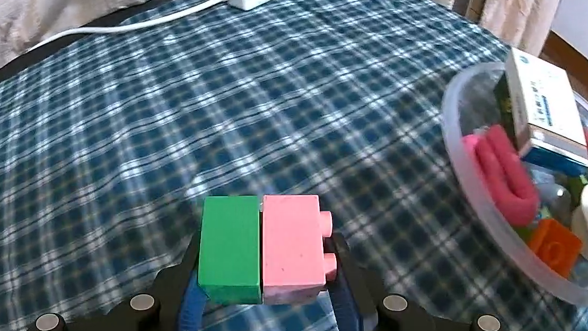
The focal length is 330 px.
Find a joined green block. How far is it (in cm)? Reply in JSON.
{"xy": [229, 244], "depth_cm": 9.7}
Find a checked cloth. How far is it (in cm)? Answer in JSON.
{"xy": [107, 140], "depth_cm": 23.8}
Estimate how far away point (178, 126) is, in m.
0.243
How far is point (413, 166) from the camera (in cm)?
20.7
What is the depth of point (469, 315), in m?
0.140
